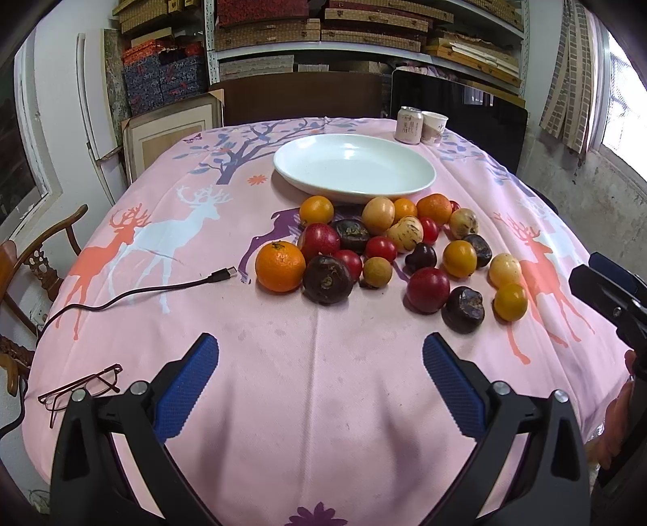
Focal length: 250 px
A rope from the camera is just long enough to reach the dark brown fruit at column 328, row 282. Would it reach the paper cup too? no
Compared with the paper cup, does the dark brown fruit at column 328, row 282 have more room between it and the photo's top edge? yes
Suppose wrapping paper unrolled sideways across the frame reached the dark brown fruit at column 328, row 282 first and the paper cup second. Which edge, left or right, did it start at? left
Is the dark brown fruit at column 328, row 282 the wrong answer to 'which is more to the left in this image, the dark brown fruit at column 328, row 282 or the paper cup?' no
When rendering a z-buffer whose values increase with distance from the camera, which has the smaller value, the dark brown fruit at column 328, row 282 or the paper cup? the dark brown fruit
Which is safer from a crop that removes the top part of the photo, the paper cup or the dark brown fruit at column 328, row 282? the dark brown fruit
